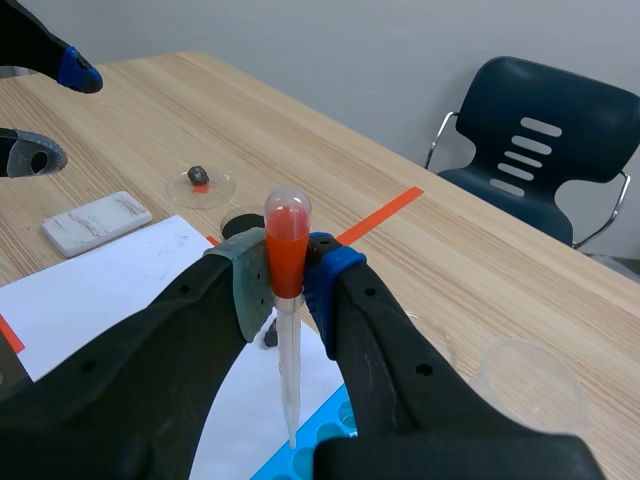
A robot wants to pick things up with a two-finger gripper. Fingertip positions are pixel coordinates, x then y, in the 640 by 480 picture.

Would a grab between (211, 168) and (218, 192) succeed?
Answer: No

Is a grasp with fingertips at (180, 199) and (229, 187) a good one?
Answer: No

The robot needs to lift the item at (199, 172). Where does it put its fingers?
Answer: [[173, 184], [222, 175]]

